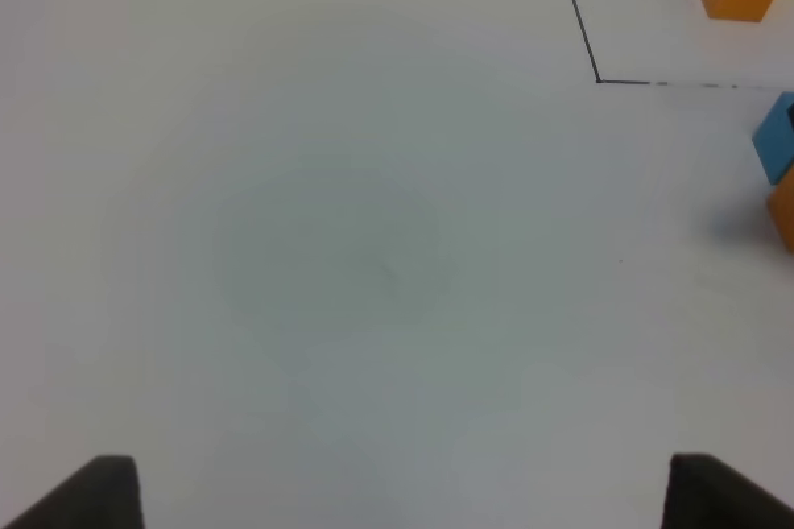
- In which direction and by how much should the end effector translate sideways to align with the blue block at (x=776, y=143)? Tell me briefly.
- About 22.7 cm right.
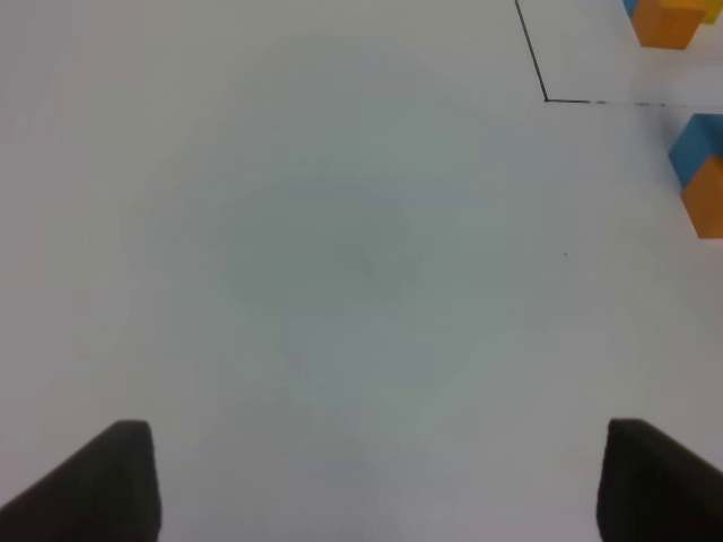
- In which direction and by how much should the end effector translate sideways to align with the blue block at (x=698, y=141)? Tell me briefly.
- About 22.6 cm right.
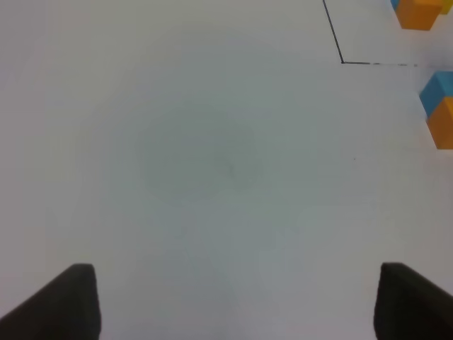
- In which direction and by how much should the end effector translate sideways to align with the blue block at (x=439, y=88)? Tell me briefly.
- About 22.7 cm right.
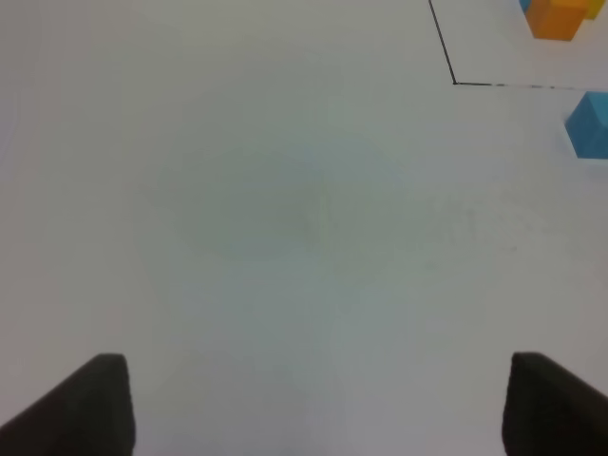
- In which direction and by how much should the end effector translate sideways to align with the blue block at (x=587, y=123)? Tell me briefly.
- About 22.4 cm right.
